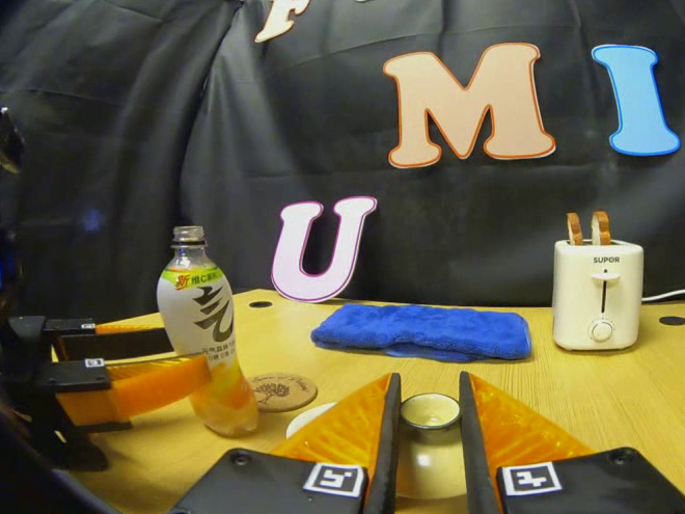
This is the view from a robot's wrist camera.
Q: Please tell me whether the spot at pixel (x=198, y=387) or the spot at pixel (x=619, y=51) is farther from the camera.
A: the spot at pixel (x=619, y=51)
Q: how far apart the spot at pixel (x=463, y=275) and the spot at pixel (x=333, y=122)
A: 57.6 centimeters
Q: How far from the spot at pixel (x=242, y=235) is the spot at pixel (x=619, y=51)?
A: 119.6 centimeters
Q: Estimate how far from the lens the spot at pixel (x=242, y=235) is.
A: 103.3 centimeters
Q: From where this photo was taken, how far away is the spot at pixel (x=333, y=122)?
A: 84.3 centimeters
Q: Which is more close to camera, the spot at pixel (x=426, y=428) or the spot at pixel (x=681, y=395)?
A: the spot at pixel (x=426, y=428)
